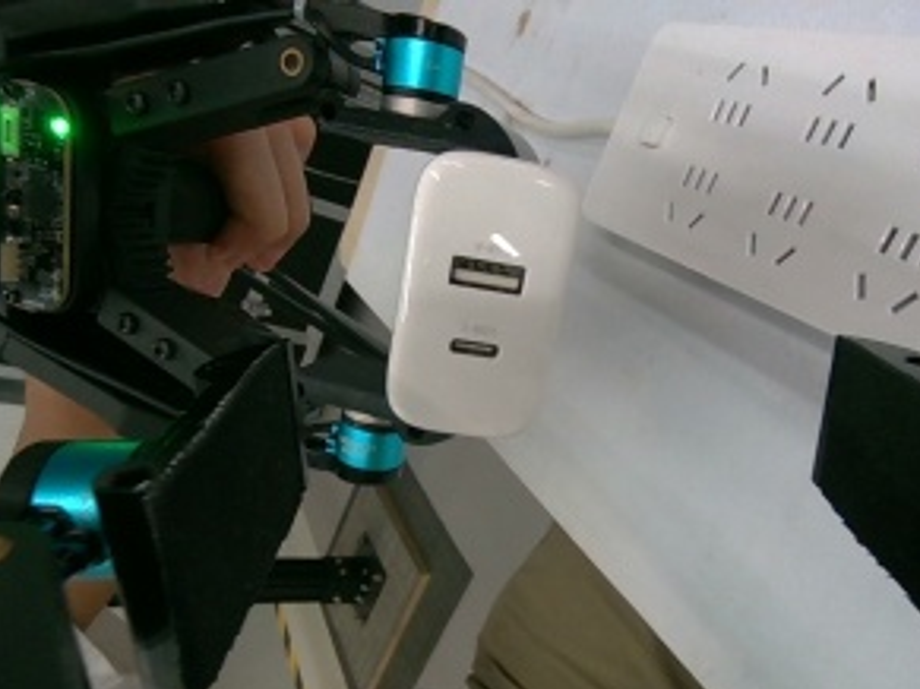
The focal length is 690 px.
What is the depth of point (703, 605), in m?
0.253
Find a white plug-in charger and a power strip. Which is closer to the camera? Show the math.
White plug-in charger: pixel (494, 203), depth ≈ 11.0 cm
Power strip: pixel (905, 184), depth ≈ 19.2 cm
Depths: 11.0 < 19.2
Closer to the camera: white plug-in charger
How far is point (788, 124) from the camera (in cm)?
22.6
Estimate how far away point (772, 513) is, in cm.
23.8
